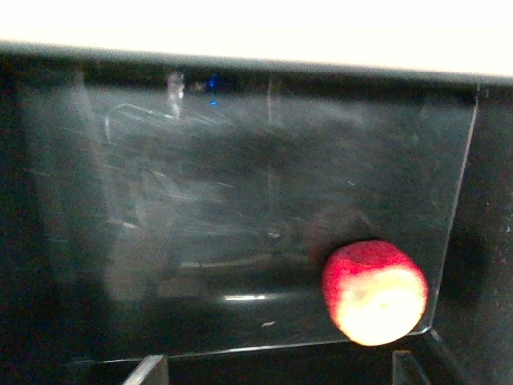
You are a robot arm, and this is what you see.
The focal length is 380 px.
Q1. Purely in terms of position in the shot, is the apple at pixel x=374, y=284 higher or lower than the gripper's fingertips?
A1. The apple at pixel x=374, y=284 is higher in the shot.

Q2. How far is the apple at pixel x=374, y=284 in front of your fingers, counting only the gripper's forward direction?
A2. For the fingertips to be even with the apple at pixel x=374, y=284, the arm must advance 9.6 centimetres.

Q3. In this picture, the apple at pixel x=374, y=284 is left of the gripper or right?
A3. To bring the tool in line with the apple at pixel x=374, y=284, nudge it right.

